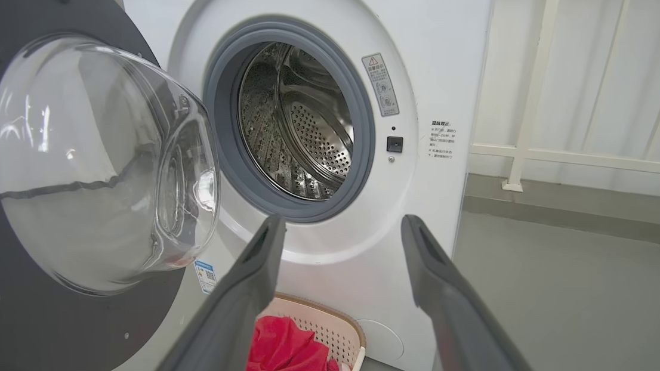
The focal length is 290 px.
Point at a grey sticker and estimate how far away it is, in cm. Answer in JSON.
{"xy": [375, 66], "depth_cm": 38.8}
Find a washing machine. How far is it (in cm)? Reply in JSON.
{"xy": [324, 52], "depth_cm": 40.8}
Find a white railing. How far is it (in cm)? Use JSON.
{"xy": [518, 151], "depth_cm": 114.7}
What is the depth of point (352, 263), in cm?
51.6
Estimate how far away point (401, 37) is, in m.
0.34
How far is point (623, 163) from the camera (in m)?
1.04
